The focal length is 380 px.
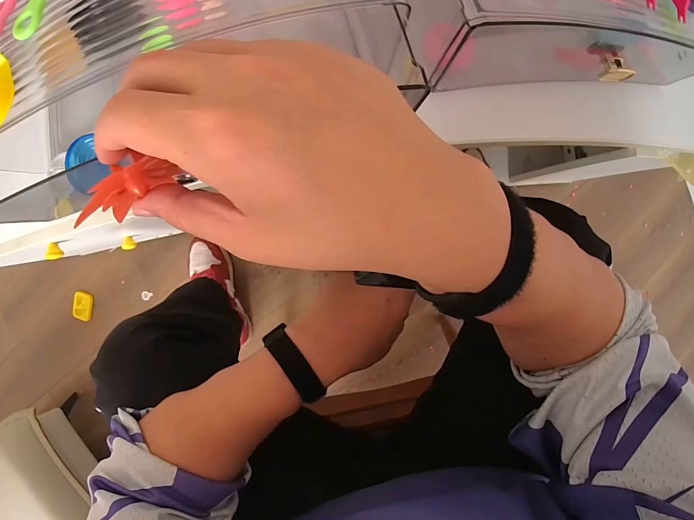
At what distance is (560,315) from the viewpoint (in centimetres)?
20.5

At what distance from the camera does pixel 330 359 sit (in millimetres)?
323

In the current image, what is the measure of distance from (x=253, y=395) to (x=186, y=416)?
68mm

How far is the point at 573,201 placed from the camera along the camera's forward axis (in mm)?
1012

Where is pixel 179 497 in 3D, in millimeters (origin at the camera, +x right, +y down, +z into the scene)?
(-142, 213, 269)

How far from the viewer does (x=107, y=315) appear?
97.3 cm

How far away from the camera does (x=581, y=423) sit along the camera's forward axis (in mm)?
215

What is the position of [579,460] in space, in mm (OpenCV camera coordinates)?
(177, 134, 211)

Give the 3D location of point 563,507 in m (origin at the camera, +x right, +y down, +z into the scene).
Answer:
(0.174, 0.173, 0.207)

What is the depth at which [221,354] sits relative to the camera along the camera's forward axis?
1.810ft

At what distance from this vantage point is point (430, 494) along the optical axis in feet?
1.001

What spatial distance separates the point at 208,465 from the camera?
293 millimetres

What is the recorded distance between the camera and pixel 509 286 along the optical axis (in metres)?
0.179
